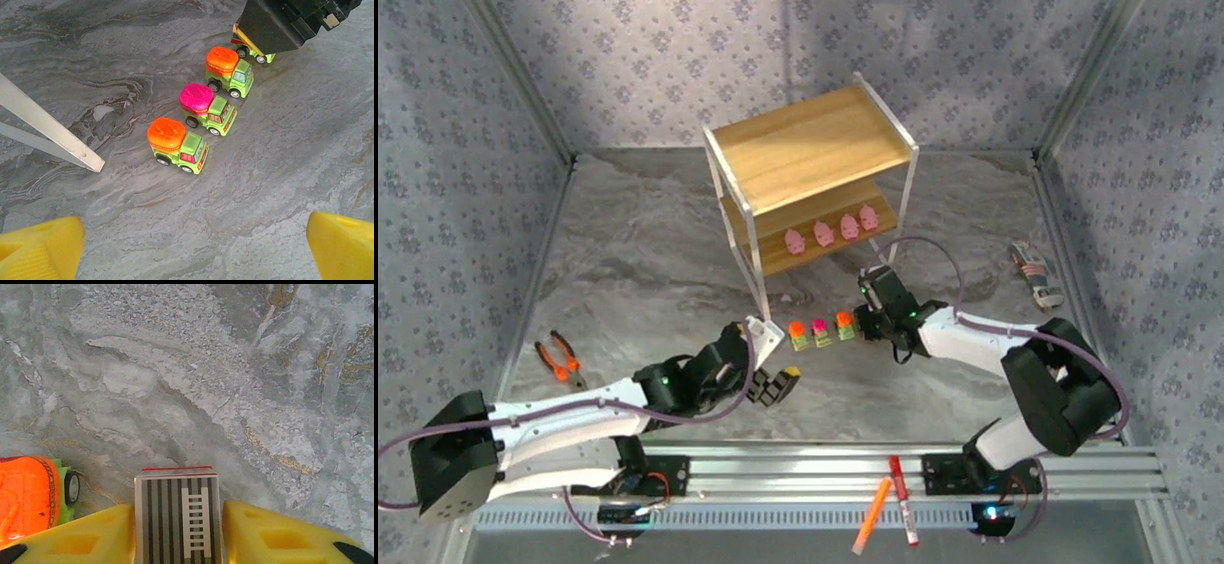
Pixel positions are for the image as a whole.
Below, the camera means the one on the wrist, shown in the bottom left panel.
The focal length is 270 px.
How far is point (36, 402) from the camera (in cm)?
12.3
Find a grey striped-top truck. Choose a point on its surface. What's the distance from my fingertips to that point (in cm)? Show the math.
Where the fingertips would meet: at (179, 515), depth ~ 9.3 cm
Grey striped-top truck: at (177, 527), depth ~ 8.2 cm
Ahead = object depth - fingertip depth = 8.2 - 9.3 = -1.1 cm
Right of the fingertips ~ -0.1 cm
Down from the fingertips ~ -0.1 cm
Straight-line distance = sqrt(ahead**2 + right**2 + down**2) = sqrt((-1.1)**2 + (-0.1)**2 + (-0.1)**2) = 1.1 cm
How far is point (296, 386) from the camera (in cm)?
12.2
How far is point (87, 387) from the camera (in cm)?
12.4
